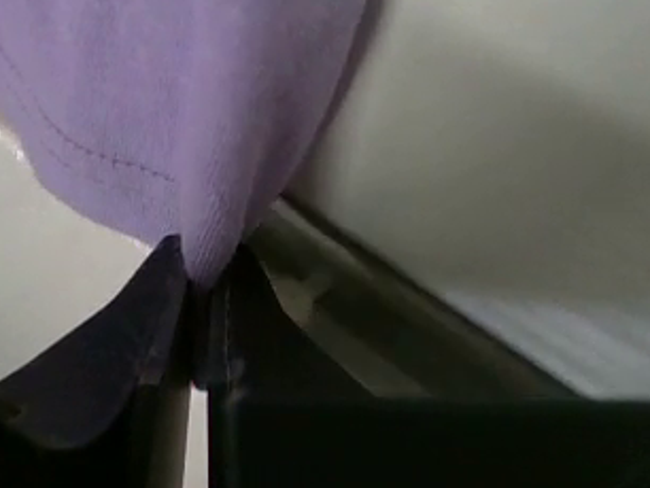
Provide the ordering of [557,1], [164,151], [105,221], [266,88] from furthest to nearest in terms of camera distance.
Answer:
[105,221], [164,151], [266,88], [557,1]

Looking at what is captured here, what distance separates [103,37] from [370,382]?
0.077 meters

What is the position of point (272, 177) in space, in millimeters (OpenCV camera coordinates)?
(-7, -9, 116)

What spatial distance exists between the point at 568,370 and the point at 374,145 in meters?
0.039

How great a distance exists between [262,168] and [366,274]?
29 millimetres

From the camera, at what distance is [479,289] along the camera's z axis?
11.6cm

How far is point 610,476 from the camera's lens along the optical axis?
0.117ft

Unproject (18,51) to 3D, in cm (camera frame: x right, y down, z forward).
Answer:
(-5.8, -3.6, 15.1)

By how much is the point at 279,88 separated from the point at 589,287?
0.145ft

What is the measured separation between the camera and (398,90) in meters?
0.101

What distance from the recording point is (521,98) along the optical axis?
9.0 cm

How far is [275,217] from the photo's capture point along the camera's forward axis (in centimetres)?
14.0

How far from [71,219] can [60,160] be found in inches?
1.58

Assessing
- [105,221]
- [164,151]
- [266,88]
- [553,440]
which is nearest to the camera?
[553,440]

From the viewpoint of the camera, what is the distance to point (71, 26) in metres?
0.132

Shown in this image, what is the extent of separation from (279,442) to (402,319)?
9.8 cm

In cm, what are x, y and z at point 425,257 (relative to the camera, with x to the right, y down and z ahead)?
(1.4, 0.2, 11.9)

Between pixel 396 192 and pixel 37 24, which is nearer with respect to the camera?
pixel 396 192

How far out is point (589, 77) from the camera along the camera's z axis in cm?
8.3

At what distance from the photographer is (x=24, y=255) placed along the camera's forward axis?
0.247 m

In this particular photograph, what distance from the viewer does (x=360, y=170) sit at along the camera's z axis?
0.382 ft

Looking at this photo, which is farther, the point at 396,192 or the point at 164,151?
the point at 164,151
